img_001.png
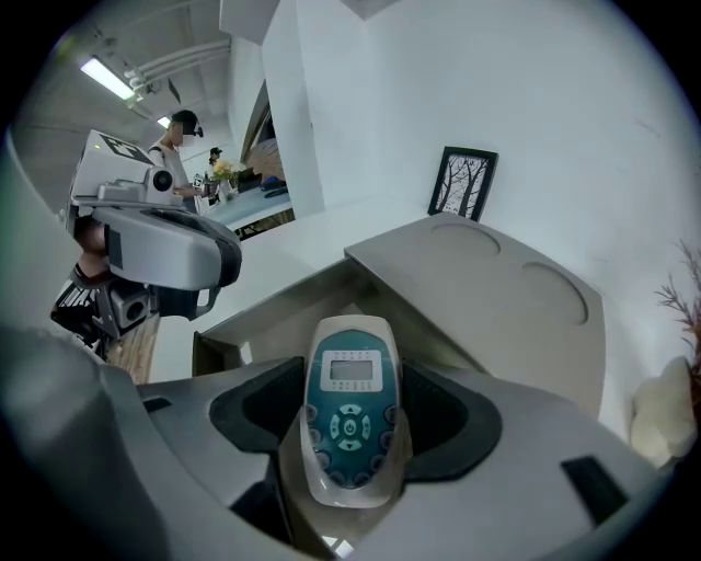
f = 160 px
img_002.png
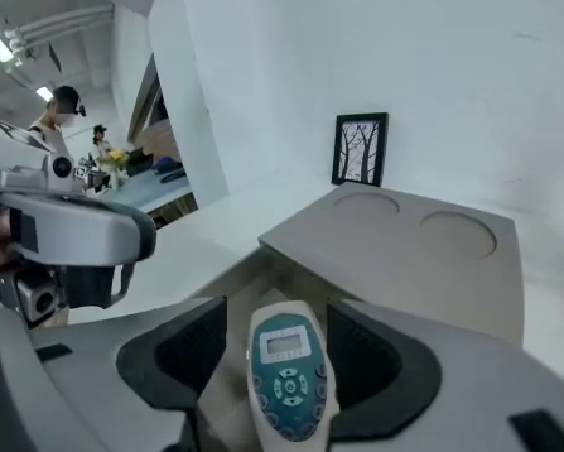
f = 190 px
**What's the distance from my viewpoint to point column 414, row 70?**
About 8.9 in from the camera.

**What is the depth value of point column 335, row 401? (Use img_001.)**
The depth is 3.0 in.

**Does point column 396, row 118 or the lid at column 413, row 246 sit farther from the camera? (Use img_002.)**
Point column 396, row 118 is farther.

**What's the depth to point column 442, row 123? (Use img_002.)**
The camera is 9.6 in from point column 442, row 123.

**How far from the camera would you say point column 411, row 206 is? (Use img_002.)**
I'd estimate 8.2 in.

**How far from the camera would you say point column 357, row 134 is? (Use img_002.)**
Depth: 13.9 in.

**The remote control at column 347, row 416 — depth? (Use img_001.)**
Close to 2.8 in.

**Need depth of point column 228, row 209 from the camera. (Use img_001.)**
The camera is 33.3 in from point column 228, row 209.

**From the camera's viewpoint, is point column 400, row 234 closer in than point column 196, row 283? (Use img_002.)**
Yes.

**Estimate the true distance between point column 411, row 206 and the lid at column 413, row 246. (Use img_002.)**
Around 2.9 in.

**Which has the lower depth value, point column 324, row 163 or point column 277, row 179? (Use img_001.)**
Going with point column 324, row 163.

